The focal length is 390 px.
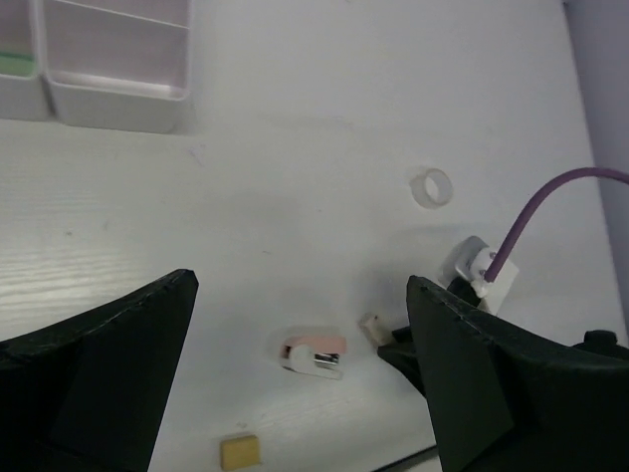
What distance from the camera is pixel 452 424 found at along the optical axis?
0.100 m

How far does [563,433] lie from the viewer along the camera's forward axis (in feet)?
0.192

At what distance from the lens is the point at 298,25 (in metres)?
0.446

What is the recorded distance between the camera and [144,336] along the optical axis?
108 mm

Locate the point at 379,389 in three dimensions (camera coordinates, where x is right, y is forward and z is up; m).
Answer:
(0.072, 0.429, -0.170)

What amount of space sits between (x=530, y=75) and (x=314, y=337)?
597 mm

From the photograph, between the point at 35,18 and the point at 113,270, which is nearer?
the point at 35,18

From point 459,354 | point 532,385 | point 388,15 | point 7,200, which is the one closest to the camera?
point 532,385

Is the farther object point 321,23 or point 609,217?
point 609,217

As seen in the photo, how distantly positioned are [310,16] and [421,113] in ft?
0.613

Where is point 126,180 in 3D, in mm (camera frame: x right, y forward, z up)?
(-162, 336, 48)

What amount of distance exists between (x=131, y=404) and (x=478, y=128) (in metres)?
0.591

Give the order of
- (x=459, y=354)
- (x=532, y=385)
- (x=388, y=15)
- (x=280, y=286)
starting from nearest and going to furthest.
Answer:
(x=532, y=385) < (x=459, y=354) < (x=280, y=286) < (x=388, y=15)

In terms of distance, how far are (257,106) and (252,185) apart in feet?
0.284

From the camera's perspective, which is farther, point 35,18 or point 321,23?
point 321,23

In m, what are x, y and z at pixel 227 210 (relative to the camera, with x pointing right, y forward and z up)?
(-0.084, 0.375, 0.024)

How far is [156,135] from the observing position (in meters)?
0.353

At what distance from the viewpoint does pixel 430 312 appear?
11.8cm

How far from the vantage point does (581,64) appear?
0.770 metres

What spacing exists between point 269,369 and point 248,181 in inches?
7.25

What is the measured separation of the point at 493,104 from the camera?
60.1 centimetres

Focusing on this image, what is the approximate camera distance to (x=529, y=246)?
0.594 metres

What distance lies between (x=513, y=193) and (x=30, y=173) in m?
0.599
